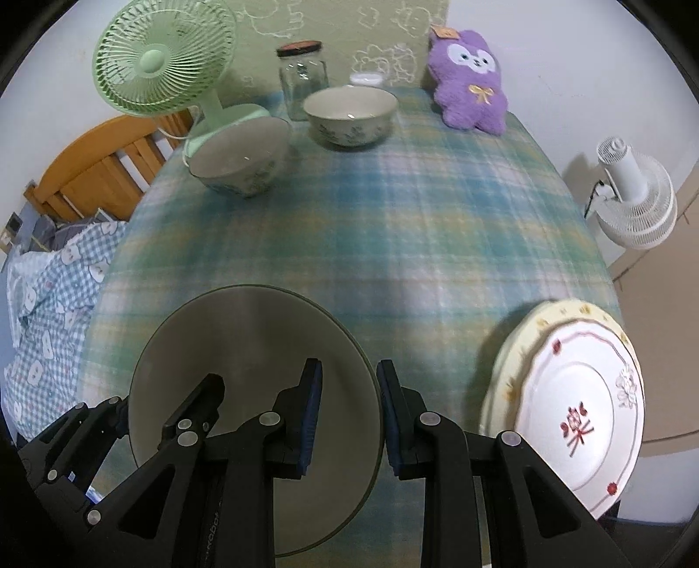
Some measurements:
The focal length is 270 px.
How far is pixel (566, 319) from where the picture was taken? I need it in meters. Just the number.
0.170
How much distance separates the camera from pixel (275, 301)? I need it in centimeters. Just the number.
12.4
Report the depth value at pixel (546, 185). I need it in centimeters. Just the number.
29.7
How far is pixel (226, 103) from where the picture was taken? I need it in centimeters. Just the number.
43.5
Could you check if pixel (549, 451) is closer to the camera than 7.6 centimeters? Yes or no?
No
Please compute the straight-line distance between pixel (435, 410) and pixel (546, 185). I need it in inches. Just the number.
14.3
